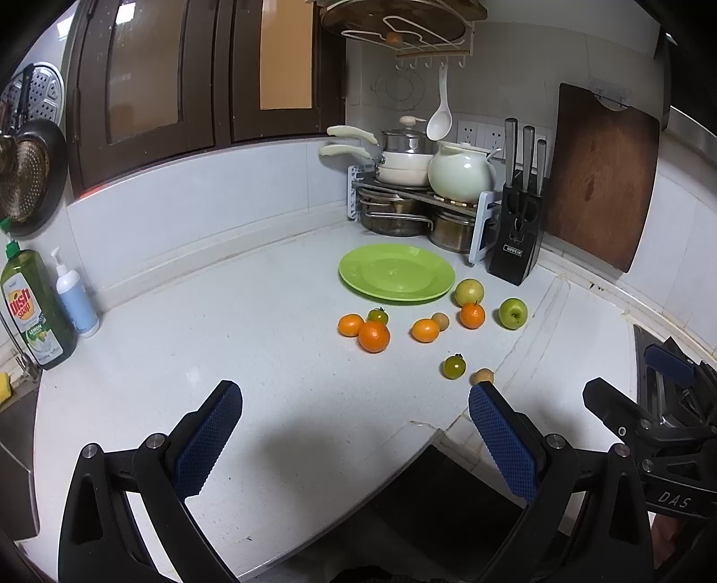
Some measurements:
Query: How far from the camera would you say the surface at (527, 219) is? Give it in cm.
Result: Close to 43.5cm.
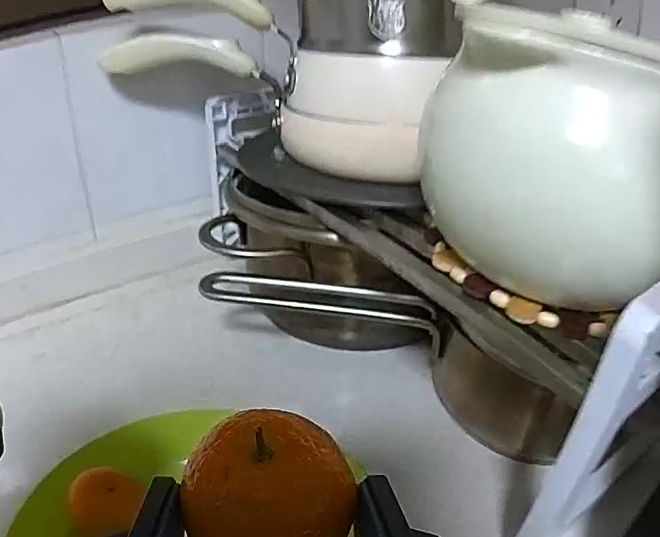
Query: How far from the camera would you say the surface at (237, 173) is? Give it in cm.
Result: Close to 42.0cm.
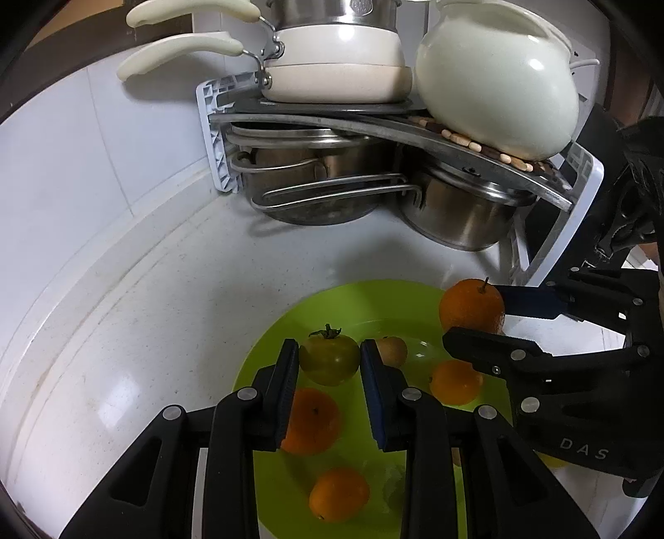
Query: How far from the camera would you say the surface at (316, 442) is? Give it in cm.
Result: Close to 11.9cm.
